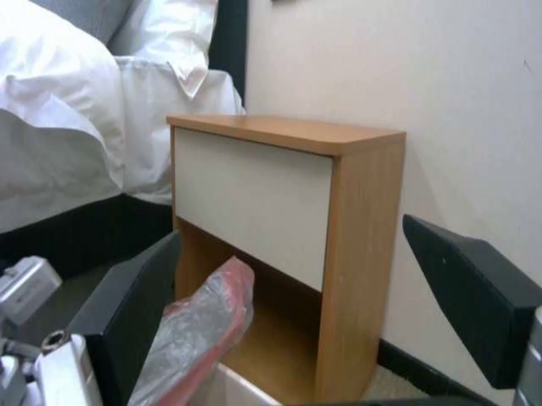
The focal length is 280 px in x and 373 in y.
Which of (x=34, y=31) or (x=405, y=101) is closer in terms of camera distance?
(x=34, y=31)

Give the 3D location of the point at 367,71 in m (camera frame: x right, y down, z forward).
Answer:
(0.218, -0.230, 0.623)

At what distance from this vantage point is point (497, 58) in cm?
47.9

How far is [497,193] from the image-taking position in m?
0.503

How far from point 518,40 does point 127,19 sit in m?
0.837

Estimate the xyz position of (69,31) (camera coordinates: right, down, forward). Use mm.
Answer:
(-337, -217, 450)

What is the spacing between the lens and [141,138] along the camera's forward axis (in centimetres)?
60.5

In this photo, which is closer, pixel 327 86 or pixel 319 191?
pixel 319 191

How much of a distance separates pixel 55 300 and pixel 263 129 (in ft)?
1.591

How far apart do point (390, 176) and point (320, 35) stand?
0.331 meters

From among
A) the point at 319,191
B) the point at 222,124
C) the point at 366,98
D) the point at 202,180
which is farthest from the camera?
the point at 366,98

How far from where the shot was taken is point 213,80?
0.757m

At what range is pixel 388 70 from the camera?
59.3cm

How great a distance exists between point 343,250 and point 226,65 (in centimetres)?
60.6

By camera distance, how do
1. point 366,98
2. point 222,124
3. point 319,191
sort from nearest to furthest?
point 319,191 < point 222,124 < point 366,98

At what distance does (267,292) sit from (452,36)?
61.1 cm

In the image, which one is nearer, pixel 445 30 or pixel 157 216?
pixel 445 30

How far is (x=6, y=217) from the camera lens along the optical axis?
0.422 metres

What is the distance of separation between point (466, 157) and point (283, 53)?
0.480m

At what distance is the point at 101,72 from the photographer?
45.2 centimetres

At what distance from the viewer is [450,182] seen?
1.798ft

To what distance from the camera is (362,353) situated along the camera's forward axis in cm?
56.7

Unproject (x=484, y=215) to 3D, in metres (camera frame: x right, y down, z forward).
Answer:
(0.407, 0.014, 0.520)
